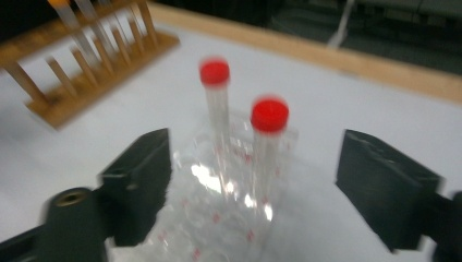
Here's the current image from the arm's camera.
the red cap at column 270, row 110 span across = 2.0 cm
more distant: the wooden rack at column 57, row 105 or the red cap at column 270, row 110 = the wooden rack
